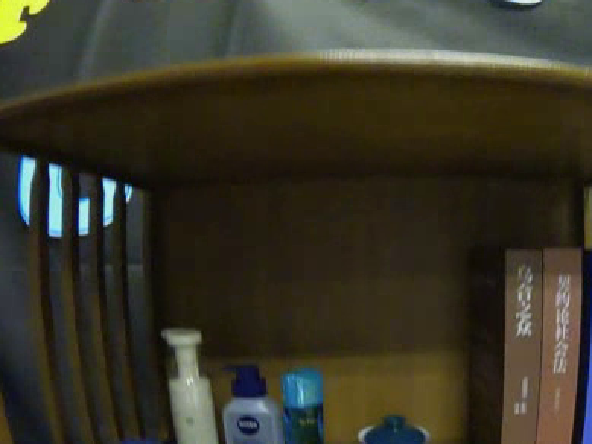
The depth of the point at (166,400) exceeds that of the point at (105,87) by 29.4 centimetres.
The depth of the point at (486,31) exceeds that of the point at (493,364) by 50.0 centimetres.
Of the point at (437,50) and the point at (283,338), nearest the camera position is the point at (283,338).
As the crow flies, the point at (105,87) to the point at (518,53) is 90.5 centimetres.
